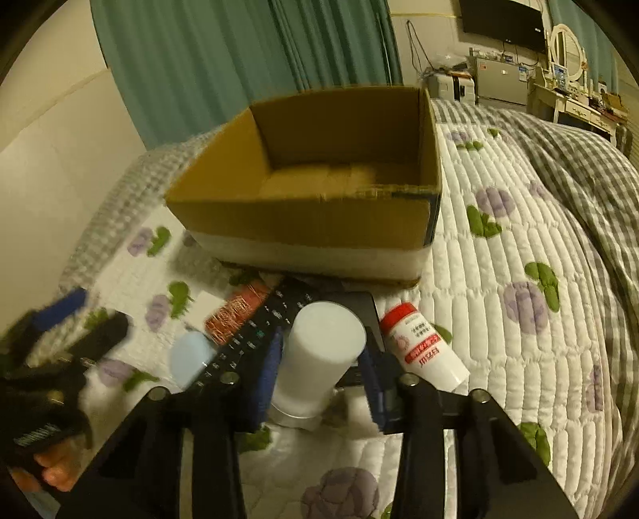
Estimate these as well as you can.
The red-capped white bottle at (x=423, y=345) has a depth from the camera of 6 inches.
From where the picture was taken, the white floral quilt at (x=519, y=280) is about 6 inches away.
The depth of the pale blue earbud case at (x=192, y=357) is 7 inches.
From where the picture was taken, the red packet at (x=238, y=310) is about 8 inches away.
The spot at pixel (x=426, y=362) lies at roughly 6 inches from the camera.
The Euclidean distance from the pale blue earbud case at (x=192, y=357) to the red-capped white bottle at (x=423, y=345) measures 7 inches.
